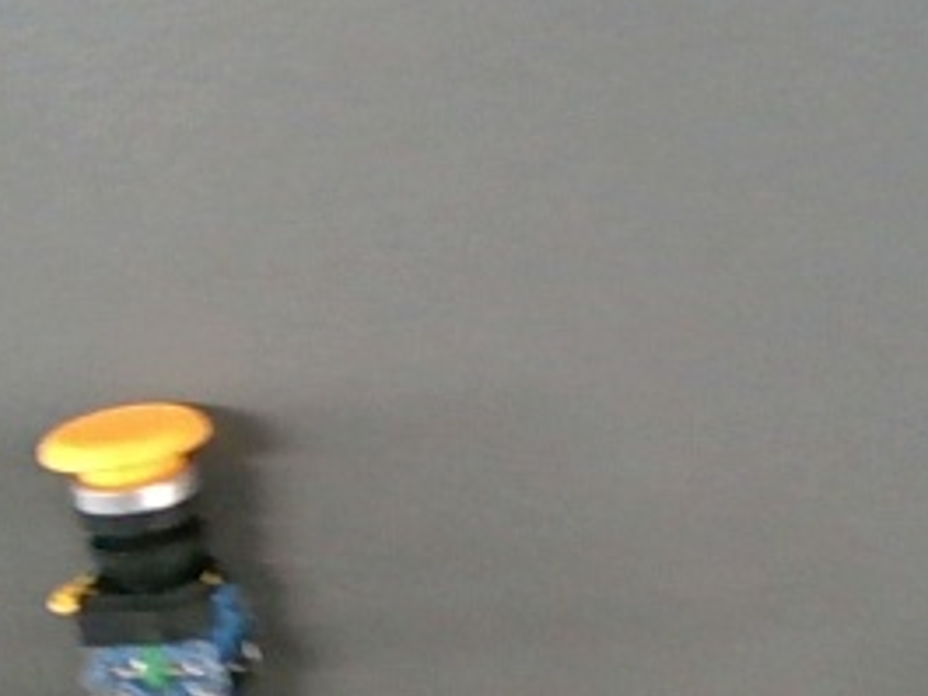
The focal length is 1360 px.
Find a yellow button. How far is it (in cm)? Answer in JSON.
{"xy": [117, 449], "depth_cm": 32.1}
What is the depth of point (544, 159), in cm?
30.8
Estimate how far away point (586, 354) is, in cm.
32.2
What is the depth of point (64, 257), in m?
0.33
